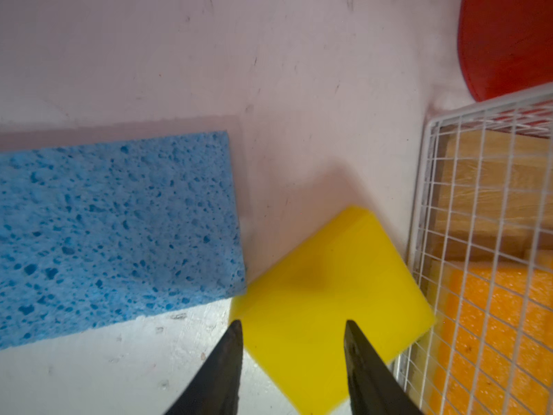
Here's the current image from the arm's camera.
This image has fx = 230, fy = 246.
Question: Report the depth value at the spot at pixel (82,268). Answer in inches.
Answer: about 4.3 inches

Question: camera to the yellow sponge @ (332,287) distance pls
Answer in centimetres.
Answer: about 11.1 centimetres

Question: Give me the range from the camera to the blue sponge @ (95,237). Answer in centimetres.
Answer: about 10.8 centimetres

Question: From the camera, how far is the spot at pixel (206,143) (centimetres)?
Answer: about 10.7 centimetres

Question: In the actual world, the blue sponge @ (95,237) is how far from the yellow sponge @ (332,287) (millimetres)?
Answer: about 109 millimetres

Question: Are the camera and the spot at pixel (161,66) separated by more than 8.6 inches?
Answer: no

